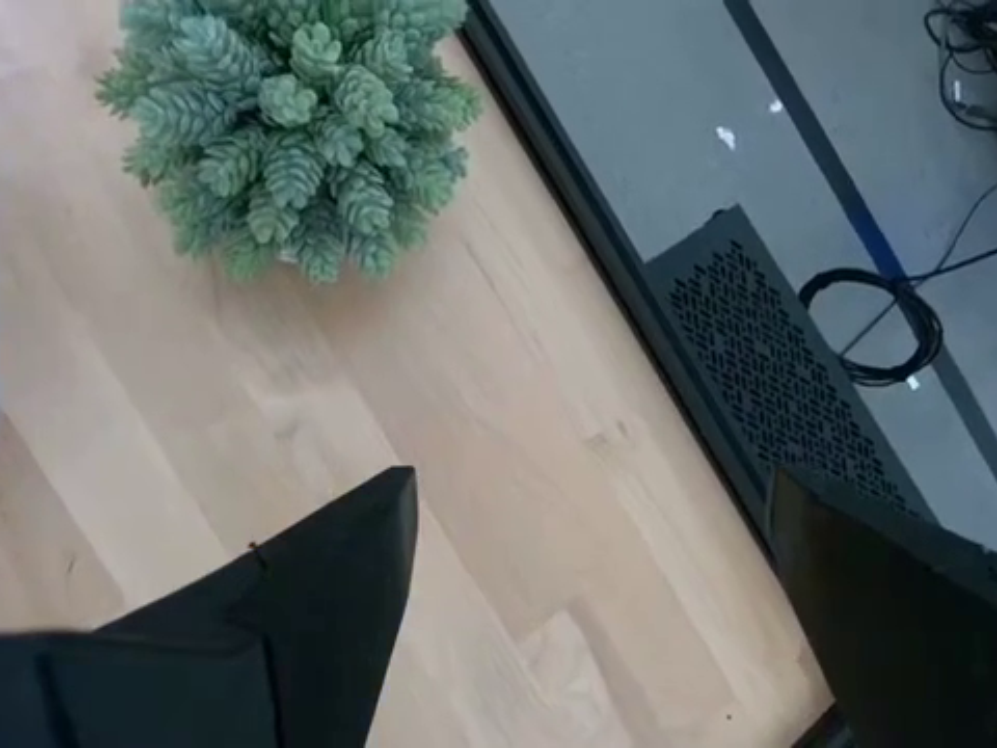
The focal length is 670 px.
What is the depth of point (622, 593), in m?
0.387
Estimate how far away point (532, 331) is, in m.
0.391
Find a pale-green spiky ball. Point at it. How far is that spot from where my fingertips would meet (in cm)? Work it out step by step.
Where the fingertips would meet: at (592, 492), depth: about 10.9 cm
Pale-green spiky ball: at (300, 107), depth: about 23.3 cm
Forward = object depth - fingertip depth = 23.3 - 10.9 = 12.4 cm
Right of the fingertips: about -9.0 cm
Down from the fingertips: about -11.3 cm
Straight-line distance = sqrt(forward^2 + right^2 + down^2) = sqrt(12.4^2 + (-9.0)^2 + (-11.3)^2) = 19.0 cm
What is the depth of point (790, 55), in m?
1.610
